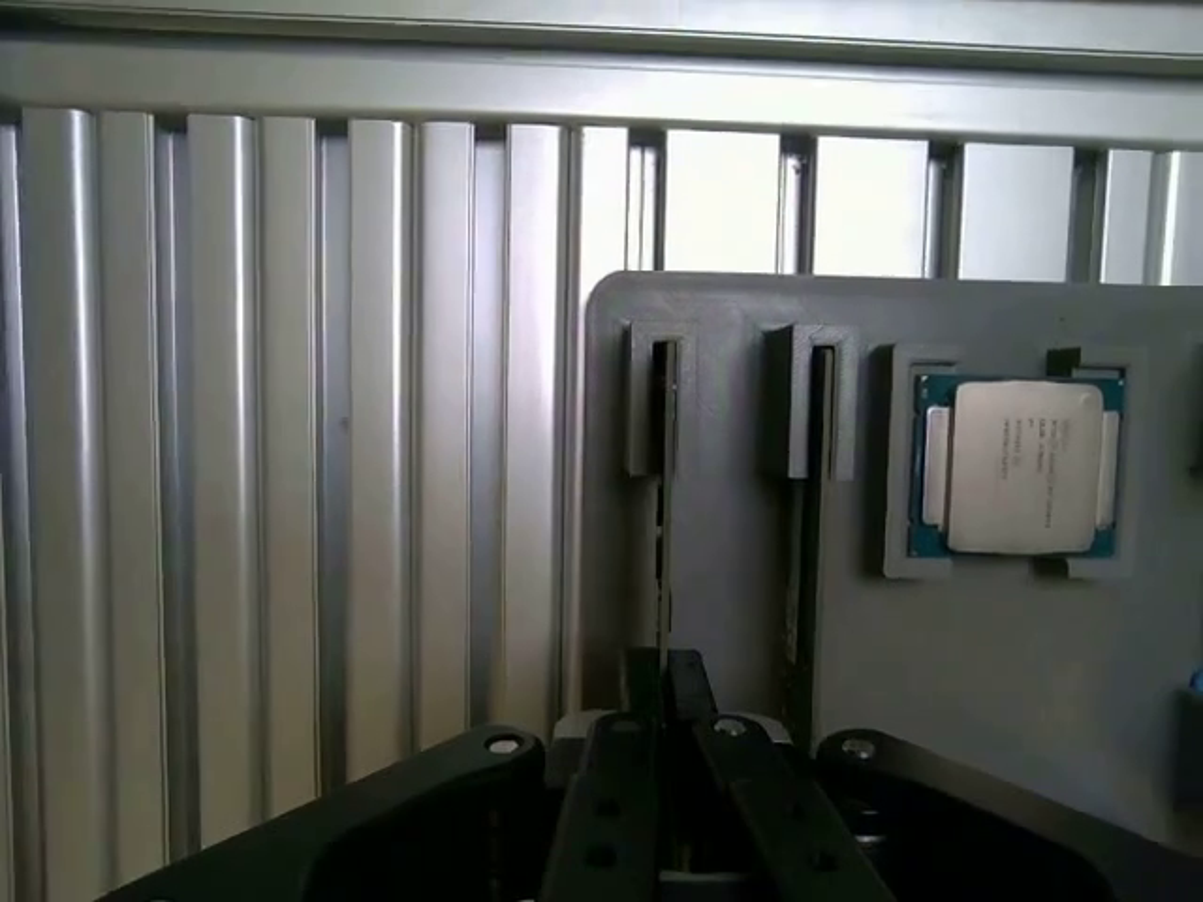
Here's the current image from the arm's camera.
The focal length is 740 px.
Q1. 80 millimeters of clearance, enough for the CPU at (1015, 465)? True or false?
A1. true

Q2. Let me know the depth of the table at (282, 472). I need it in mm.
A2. 192 millimeters

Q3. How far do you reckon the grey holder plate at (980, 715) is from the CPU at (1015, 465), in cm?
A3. 6.9 centimeters

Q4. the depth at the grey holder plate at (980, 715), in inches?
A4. 7.7 inches

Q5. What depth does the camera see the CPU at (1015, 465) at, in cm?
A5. 17.9 centimeters

